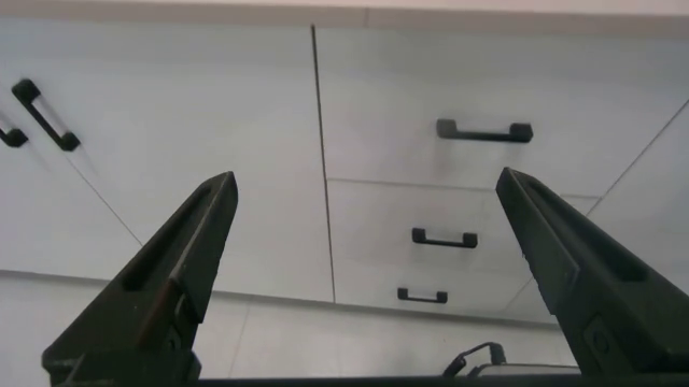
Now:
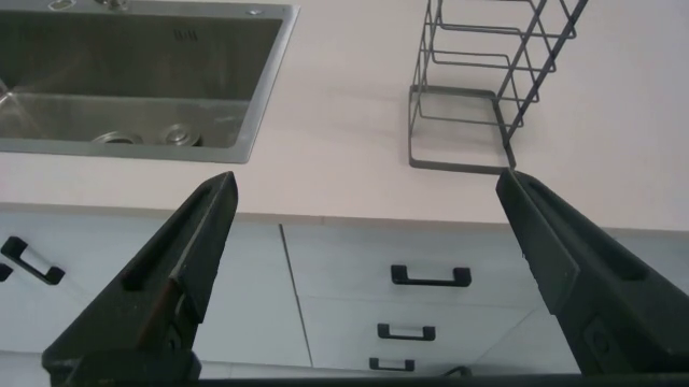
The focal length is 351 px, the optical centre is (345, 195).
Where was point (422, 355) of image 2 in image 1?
[457, 282]
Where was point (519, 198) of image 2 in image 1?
on the gripper
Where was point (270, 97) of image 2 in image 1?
out of view
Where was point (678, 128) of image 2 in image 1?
out of view
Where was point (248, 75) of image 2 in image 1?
out of view
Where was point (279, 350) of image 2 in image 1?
[301, 278]
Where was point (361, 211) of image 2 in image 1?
out of view
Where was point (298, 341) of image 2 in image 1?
[323, 259]
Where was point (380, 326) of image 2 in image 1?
[415, 231]
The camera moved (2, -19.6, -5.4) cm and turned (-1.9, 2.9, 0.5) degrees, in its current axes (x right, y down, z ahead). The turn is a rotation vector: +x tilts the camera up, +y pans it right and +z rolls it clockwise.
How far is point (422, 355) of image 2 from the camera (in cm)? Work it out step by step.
Same point in image 1: (457, 282)
Lens distortion: small
Without the rotation = (457, 282) rotated by (1.9, -2.9, -0.5) degrees = (438, 268)
Disparity in y = 268 − 355 = -87 px
Pixels from centre = 268 − 195 = 73 px
Depth = (focal length × move down − pixels from centre × move ahead) / disparity = (351 × (-19.6) − 73 × (-5.4)) / (-87) = (-6879.6 − (-394.2)) / (-87) = -6485.4 / (-87) = 74.5 cm
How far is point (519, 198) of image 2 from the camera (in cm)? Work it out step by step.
Same point in image 1: it moves with the camera, so can't triangulate
Depth ≈ 11.8 cm
